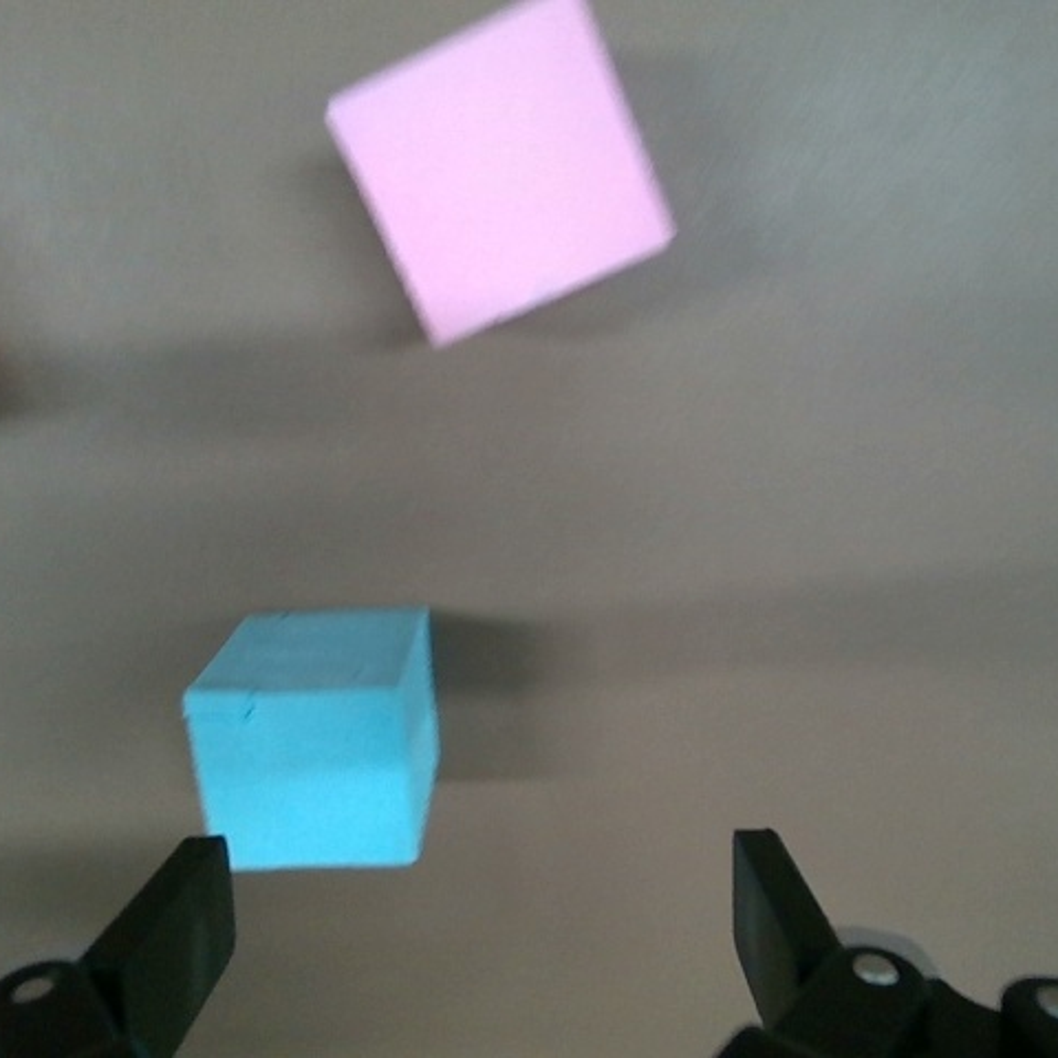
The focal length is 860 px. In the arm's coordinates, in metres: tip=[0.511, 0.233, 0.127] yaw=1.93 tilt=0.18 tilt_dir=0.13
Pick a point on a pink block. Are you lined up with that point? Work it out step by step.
Pink block: at (494, 153)
Where the gripper would land: (520, 602)
Error right in the image ~ 0.000 m
Error up in the image ~ 0.130 m
Image right, in the arm's axes = (cos(yaw), sin(yaw)) = (cos(1.93), sin(1.93)) = (-0.352, 0.936)
Image up, in the arm's axes = (-sin(yaw), cos(yaw)) = (-0.936, -0.352)
Move = error right * image right + error up * image up = 0.000 * (-0.352, 0.936) + 0.130 * (-0.936, -0.352) = (-0.122, -0.046) m
Target = tip + move = (0.511, 0.233) + (-0.122, -0.046) = (0.389, 0.187) m
Length of the move = sqrt((-0.122)**2 + (-0.046)**2) = 0.130 m
Lined up (within 0.02 m)? 0.130 >= 0.02, so no
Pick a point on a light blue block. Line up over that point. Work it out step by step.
Light blue block: at (311, 710)
Where the gripper would land: (520, 602)
Error right in the image ~ -0.054 m
Error up in the image ~ -0.010 m
Image right, in the arm's axes = (cos(yaw), sin(yaw)) = (cos(1.93), sin(1.93)) = (-0.352, 0.936)
Image up, in the arm's axes = (-sin(yaw), cos(yaw)) = (-0.936, -0.352)
Move = error right * image right + error up * image up = -0.054 * (-0.352, 0.936) + (-0.010) * (-0.936, -0.352) = (0.028, -0.047) m
Target = tip + move = (0.511, 0.233) + (0.028, -0.047) = (0.539, 0.186) m
Length of the move = sqrt(0.028**2 + (-0.047)**2) = 0.055 m
Lined up before the move (within 0.02 m)? 0.055 >= 0.02, so no
